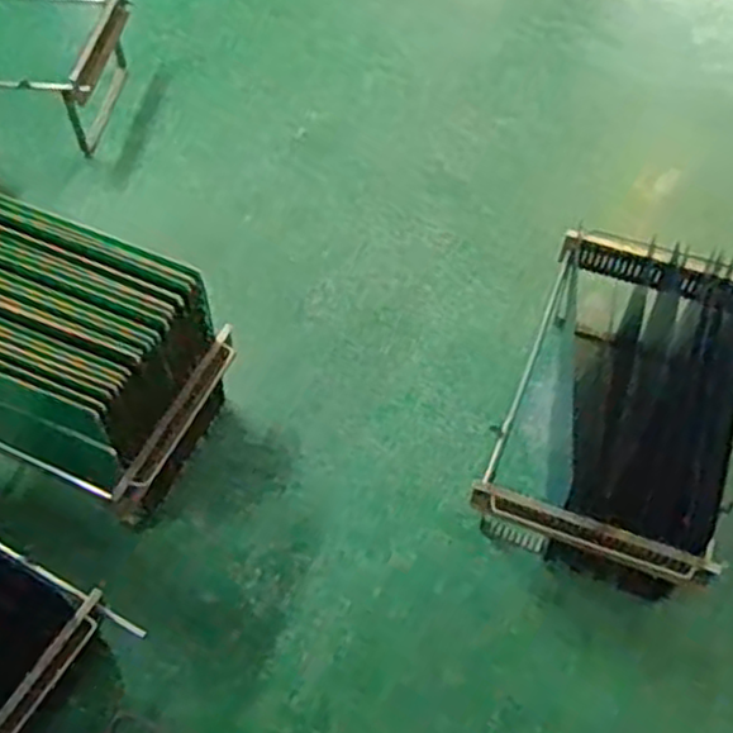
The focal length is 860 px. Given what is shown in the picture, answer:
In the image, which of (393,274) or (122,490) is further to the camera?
(393,274)

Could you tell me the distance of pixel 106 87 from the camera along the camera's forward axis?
8.818 ft

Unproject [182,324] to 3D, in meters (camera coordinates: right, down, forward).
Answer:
(-0.339, -0.077, 1.589)

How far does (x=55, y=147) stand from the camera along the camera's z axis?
246.6cm

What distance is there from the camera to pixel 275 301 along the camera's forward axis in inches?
85.96

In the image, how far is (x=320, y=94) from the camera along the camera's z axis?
8.822 ft

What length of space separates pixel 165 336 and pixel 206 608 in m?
0.552

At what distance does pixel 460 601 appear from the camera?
1.687 m

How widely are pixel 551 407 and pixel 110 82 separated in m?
1.704

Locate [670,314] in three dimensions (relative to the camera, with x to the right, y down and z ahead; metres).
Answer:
(0.620, -0.104, 1.805)

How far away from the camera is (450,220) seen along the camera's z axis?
2.369 m

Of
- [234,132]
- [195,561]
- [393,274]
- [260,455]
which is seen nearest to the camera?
[195,561]

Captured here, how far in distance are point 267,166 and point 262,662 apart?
4.653 ft

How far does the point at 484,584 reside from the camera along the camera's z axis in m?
1.709

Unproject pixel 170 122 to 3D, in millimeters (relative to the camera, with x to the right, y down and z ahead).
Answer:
(-598, -741, 2658)

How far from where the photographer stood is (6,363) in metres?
1.604

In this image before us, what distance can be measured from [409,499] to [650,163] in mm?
1331

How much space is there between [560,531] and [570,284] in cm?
64.3

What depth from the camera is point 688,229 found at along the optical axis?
2.441 m

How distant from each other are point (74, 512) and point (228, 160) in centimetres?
115.2

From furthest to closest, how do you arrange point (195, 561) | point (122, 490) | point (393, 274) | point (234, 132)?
point (234, 132) → point (393, 274) → point (195, 561) → point (122, 490)

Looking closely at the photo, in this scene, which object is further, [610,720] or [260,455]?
[260,455]

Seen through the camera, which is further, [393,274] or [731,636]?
[393,274]
